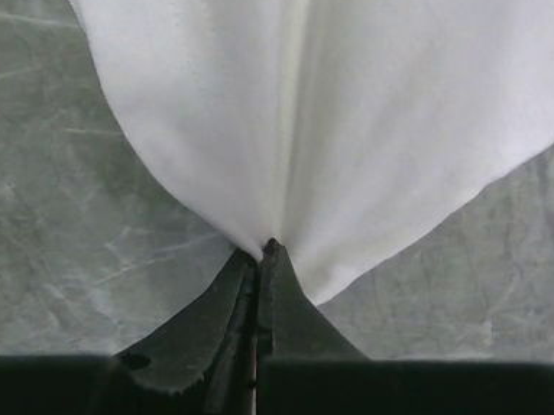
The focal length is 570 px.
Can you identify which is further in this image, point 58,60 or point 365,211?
point 365,211

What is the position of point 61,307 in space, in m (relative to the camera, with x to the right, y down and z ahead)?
(-0.059, 0.027, 0.158)

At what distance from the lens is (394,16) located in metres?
0.125

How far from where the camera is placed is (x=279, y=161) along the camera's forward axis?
138mm

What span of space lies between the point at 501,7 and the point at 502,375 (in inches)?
4.57

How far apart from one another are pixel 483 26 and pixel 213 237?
0.281ft

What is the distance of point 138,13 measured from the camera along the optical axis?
0.379ft

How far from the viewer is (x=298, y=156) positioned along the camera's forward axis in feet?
0.454

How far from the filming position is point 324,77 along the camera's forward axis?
130 mm

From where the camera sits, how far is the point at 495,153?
0.151 meters

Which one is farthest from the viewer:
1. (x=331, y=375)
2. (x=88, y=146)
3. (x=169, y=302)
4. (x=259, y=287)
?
(x=169, y=302)

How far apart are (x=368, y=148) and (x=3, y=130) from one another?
8.5 centimetres

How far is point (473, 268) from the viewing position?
180 mm

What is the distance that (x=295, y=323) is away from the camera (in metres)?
0.092

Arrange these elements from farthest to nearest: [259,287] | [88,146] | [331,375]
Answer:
1. [88,146]
2. [259,287]
3. [331,375]

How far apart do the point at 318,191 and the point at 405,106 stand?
0.098 feet

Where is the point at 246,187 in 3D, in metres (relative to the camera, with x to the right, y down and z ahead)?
(-0.007, -0.005, 0.140)

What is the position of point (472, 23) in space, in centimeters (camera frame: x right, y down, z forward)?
(4.5, -4.2, 12.9)

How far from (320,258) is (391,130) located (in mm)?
39

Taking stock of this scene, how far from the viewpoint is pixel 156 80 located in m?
0.123

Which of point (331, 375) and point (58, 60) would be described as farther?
point (58, 60)

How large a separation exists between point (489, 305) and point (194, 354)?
5.56 inches

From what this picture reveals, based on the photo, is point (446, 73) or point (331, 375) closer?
point (331, 375)
